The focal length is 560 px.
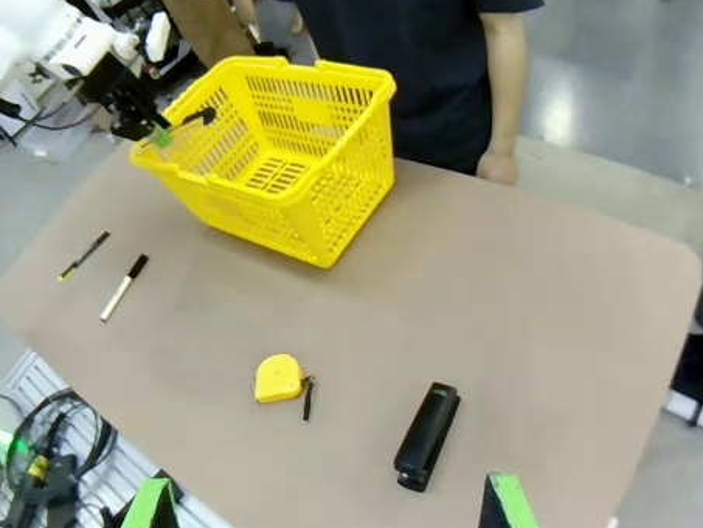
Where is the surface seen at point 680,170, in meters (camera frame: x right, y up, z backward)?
(1.276, 0.388, -1.915)

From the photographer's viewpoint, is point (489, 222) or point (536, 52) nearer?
point (489, 222)

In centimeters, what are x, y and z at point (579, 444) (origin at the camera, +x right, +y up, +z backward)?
(25.1, -19.2, -55.8)

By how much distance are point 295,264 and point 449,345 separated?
27.1cm

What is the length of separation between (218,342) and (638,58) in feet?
8.24

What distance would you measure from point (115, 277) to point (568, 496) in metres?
0.80

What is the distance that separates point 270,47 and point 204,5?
2.686ft

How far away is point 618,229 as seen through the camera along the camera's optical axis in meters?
0.71

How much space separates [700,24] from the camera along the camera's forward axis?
244.5 centimetres

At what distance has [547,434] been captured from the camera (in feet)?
1.89

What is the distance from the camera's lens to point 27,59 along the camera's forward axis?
0.58 m

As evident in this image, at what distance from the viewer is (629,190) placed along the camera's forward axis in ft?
6.29

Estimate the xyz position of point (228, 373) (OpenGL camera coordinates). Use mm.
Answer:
(-167, -148, -744)

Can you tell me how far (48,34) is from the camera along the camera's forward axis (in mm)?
562

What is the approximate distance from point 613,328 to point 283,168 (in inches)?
23.66

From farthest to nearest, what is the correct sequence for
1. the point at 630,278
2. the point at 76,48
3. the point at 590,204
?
the point at 590,204 → the point at 630,278 → the point at 76,48

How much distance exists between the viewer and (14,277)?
41.21 inches

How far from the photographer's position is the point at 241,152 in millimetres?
970

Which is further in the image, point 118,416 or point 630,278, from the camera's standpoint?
point 118,416

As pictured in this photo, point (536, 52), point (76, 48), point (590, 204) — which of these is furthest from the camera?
point (536, 52)

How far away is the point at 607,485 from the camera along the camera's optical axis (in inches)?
20.53

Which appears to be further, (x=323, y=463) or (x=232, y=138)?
(x=232, y=138)

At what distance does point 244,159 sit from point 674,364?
2.482 ft
